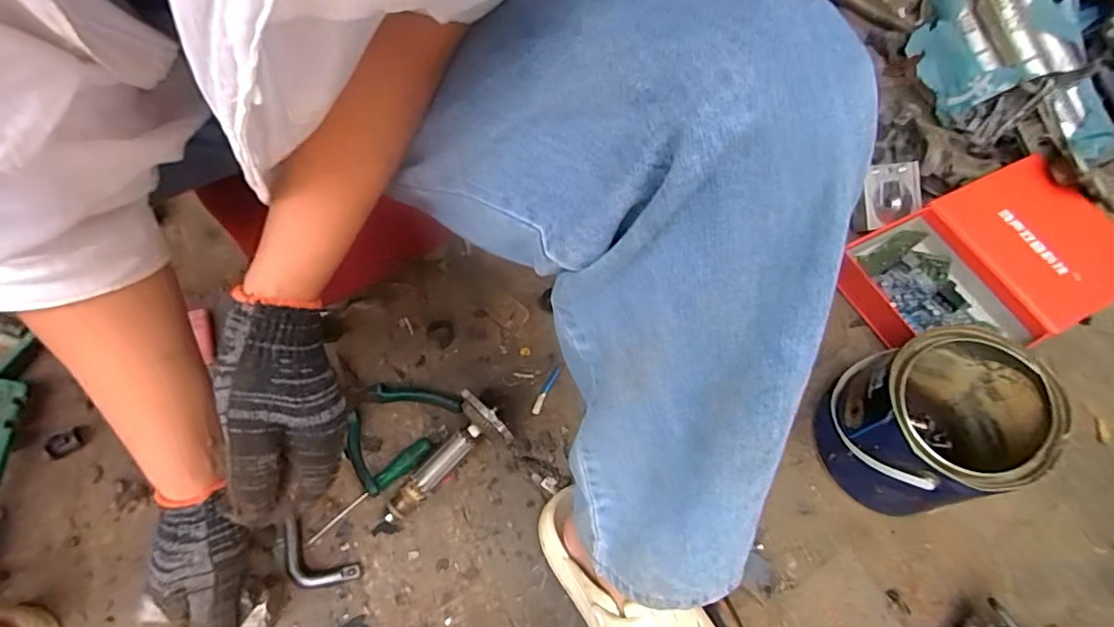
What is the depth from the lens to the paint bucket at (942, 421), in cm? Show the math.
Edges: (813, 421), (1071, 421)
Actual size parallel to the image plane ≈ 26.0 cm
Size in pixels = 1071 - 813 = 258 px
Focal length ≈ 540 px
Depth = focal length · actual size / size in pixels = 540 · 26.0 / 258 = 54.4 cm
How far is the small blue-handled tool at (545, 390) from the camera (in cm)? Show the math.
Edges: (557, 366), (532, 415)
Actual size parallel to the image plane ≈ 6.4 cm
Size in pixels = √((557 - 532)² + (415 - 366)²) = 55 px
Depth = focal length · actual size / size in pixels = 540 · 6.4 / 55 = 62.8 cm
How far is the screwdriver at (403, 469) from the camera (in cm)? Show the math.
Edges: (312, 544), (426, 438)
Actual size parallel to the image plane ≈ 15.9 cm
Size in pixels = √((426 - 312)² + (544 - 438)²) = 156 px
Depth = focal length · actual size / size in pixels = 540 · 15.9 / 156 = 55.0 cm
